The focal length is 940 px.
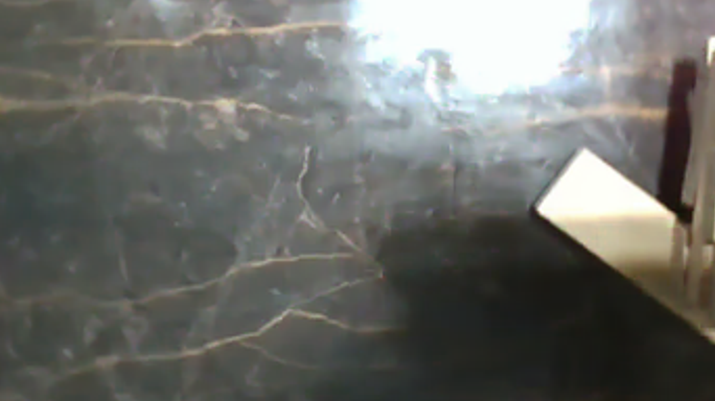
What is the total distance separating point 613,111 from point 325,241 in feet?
0.35

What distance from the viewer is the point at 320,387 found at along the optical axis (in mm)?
339

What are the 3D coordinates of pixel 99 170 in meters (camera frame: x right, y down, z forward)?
(-0.090, -0.011, 0.337)

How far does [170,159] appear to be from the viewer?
33.4 centimetres

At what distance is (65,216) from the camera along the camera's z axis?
340 millimetres

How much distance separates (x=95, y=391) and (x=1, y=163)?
8.8cm

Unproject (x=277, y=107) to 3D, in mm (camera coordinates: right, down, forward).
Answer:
(-28, -32, 328)

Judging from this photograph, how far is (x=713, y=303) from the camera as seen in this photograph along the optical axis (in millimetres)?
255

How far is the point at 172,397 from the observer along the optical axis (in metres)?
0.34

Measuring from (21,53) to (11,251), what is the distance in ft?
0.23

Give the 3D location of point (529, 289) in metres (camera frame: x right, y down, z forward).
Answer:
(0.060, 0.031, 0.327)

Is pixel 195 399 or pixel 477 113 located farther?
pixel 195 399

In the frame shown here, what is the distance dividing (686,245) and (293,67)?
0.14m

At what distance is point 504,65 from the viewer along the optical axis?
319 mm

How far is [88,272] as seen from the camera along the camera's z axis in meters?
0.34

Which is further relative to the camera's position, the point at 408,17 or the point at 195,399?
the point at 195,399

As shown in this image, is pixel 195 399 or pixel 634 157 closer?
pixel 634 157

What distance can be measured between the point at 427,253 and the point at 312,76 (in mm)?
73

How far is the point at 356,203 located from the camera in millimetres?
329

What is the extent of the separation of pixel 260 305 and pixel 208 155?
0.184 ft

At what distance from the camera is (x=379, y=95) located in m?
0.32
